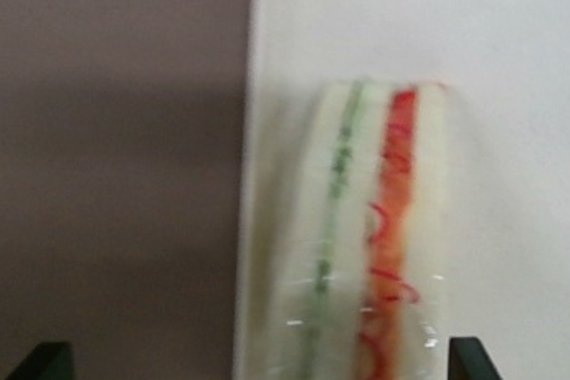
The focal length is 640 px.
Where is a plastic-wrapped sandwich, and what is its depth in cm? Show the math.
Location: (356, 349)
Endpoints: (271, 297), (436, 310)
Apparent span = sqrt((436 - 271)**2 + (310 - 297)**2) = 166 px
Physical span ~ 5.3 cm
Distance from the camera = focal length * physical span / apparent span = 640 * 5.3 / 166 = 20.4 cm
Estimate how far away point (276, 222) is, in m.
0.266
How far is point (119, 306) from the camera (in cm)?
28.5
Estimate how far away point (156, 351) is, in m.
0.287
